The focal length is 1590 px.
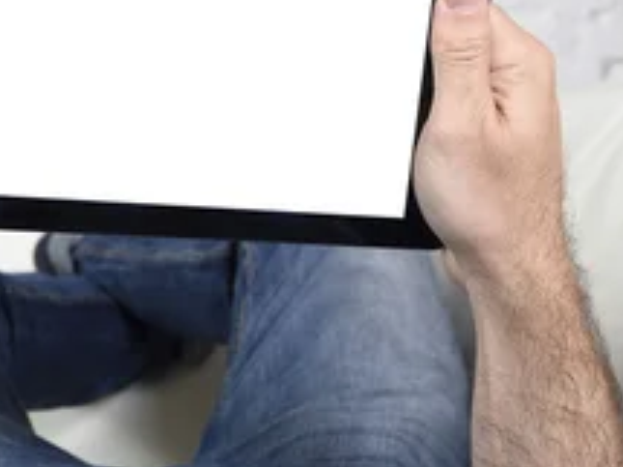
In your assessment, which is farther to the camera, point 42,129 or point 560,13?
point 560,13

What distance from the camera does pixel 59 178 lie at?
0.85m

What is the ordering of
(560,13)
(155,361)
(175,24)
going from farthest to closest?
(560,13) → (155,361) → (175,24)

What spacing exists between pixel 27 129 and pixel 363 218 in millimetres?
188

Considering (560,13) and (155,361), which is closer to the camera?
(155,361)

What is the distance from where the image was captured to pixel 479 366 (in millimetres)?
883

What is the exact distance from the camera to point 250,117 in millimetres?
846

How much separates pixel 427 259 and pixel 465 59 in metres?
0.36

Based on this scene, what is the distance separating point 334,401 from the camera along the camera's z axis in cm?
101

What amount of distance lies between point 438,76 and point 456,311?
0.37 metres

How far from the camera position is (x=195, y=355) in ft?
4.27

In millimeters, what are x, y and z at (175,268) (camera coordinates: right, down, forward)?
(-103, 26, 1202)

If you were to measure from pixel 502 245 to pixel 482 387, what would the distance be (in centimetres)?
8

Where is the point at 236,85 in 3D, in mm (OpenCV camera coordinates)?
(-40, -78, 840)

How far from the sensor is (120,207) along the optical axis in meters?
0.86

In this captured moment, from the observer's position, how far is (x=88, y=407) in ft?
4.13

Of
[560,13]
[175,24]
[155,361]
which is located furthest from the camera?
[560,13]

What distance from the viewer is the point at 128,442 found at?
121cm

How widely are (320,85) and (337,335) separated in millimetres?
246

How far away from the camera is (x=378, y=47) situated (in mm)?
831

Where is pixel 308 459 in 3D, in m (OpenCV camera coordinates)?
(0.00, 0.14, 0.97)

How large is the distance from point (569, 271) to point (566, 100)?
41 centimetres

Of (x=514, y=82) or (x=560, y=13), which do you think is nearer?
(x=514, y=82)
